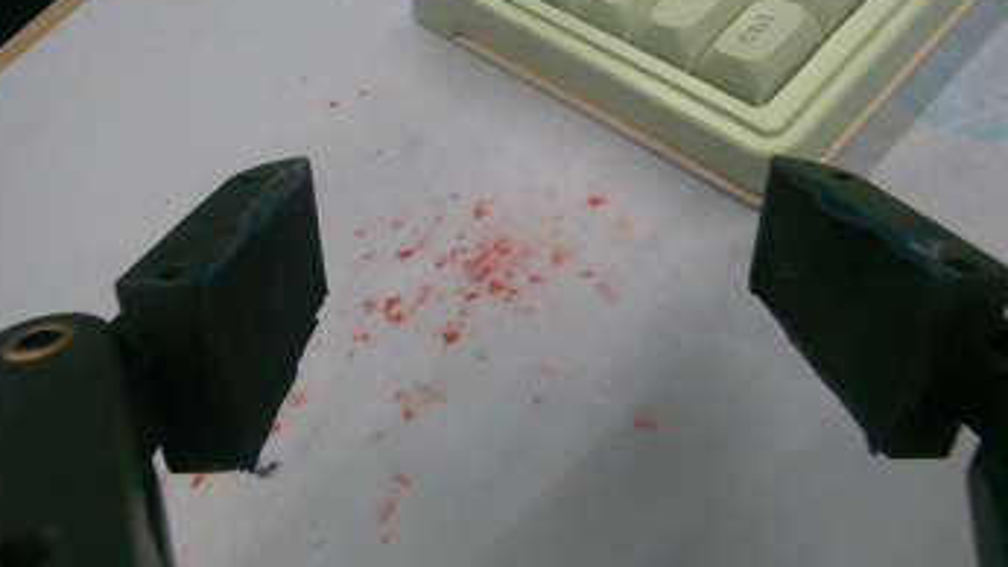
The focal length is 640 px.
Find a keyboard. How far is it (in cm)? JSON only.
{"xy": [723, 13], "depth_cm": 14.2}
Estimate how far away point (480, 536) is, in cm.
13.1
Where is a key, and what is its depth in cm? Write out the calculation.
Pixel: (769, 42)
Edge pixels: (723, 88), (801, 10)
Size in the image = √((801 − 723)² + (88 − 10)²) = 110 px
Actual size ≈ 2.2 cm
Distance = focal length × actual size ÷ size in the image = 640 × 2.2 ÷ 110 = 12.8 cm
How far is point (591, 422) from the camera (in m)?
0.136
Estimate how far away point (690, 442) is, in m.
0.126
